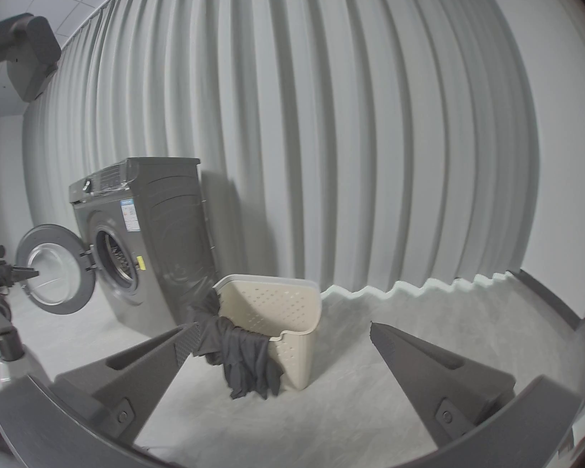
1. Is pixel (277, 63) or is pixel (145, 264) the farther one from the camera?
pixel (277, 63)
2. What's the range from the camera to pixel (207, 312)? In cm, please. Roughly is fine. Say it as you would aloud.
fifty-one centimetres
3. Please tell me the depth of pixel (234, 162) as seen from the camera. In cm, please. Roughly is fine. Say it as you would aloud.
ninety-two centimetres
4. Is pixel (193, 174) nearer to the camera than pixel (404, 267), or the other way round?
pixel (193, 174)
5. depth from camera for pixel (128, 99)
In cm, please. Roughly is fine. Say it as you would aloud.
eighty-one centimetres
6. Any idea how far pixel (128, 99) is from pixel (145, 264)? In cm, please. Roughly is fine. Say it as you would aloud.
one hundred twenty-three centimetres
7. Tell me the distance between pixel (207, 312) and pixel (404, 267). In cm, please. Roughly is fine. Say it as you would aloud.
one hundred nine centimetres
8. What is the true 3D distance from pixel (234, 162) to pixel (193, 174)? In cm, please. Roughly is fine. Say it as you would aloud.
twenty-four centimetres
